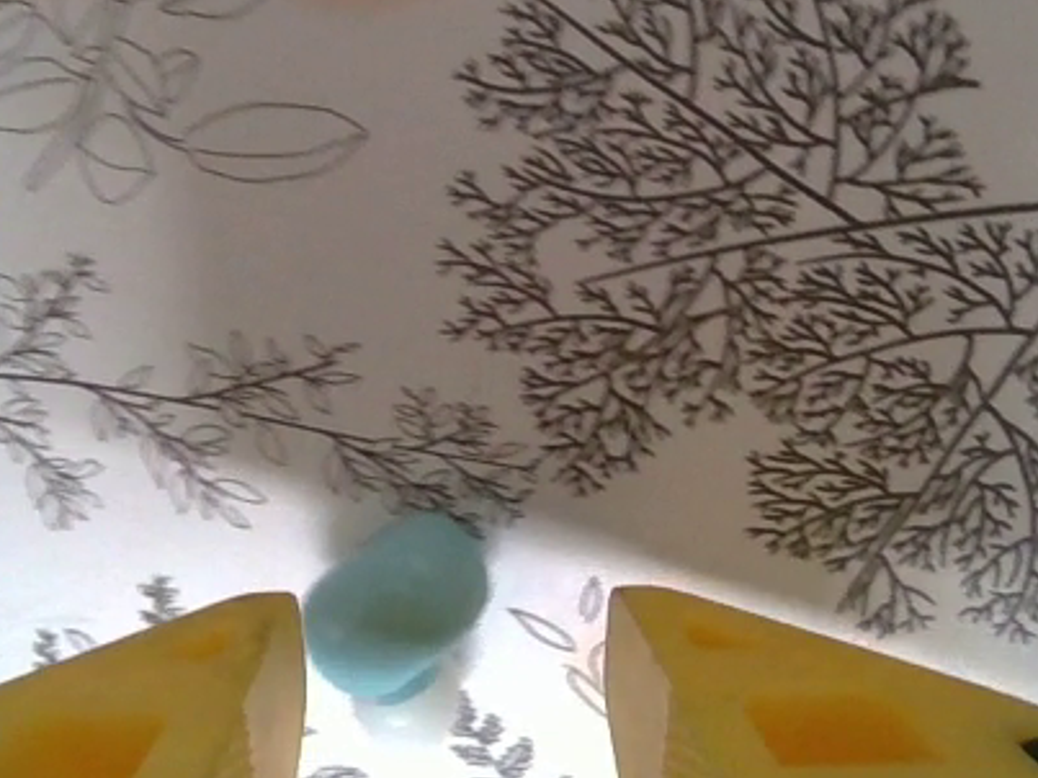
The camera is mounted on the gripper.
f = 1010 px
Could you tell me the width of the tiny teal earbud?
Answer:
0.6 inches.
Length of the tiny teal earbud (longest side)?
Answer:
0.8 inches.
